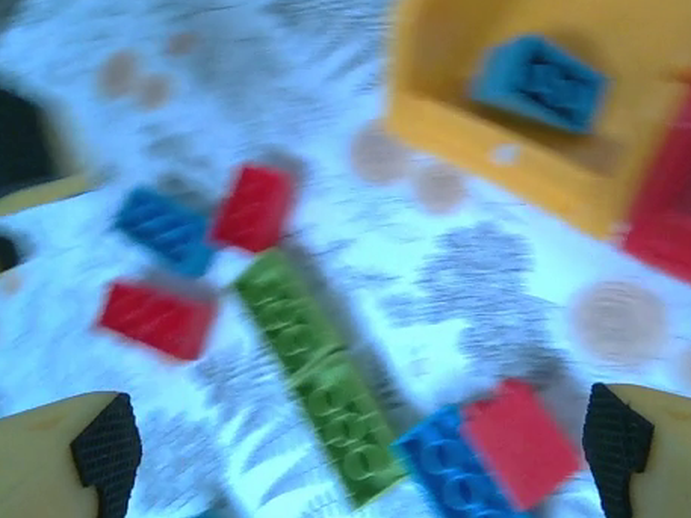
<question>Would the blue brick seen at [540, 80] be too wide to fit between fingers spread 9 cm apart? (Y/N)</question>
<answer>N</answer>
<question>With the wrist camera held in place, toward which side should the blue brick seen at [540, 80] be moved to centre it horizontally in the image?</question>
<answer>Left</answer>
